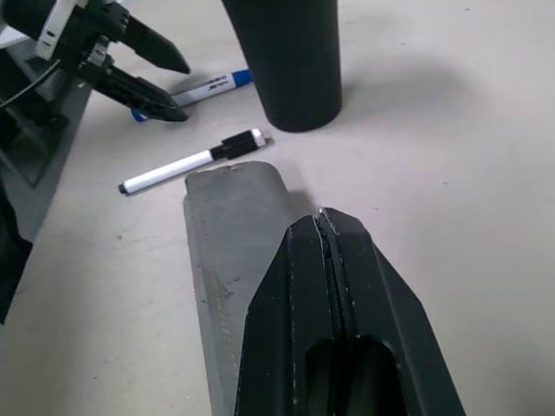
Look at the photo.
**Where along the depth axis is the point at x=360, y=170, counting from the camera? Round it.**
24 cm.

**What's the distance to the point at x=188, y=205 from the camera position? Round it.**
20 cm.

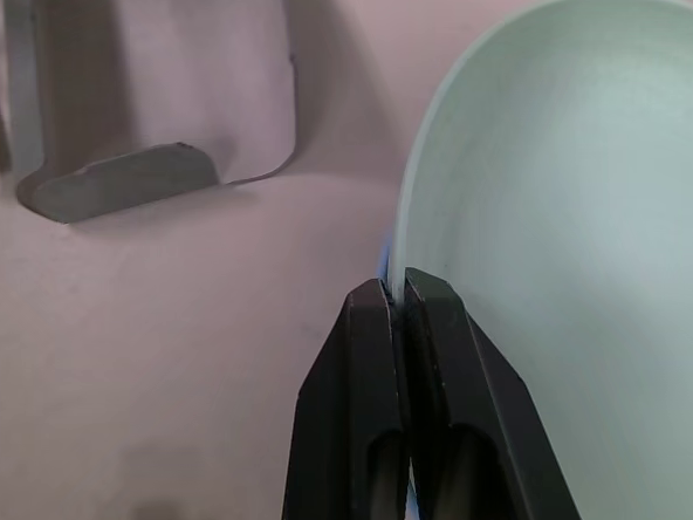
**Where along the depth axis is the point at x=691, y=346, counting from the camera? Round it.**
13 cm.

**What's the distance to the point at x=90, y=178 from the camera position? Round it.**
15 cm.

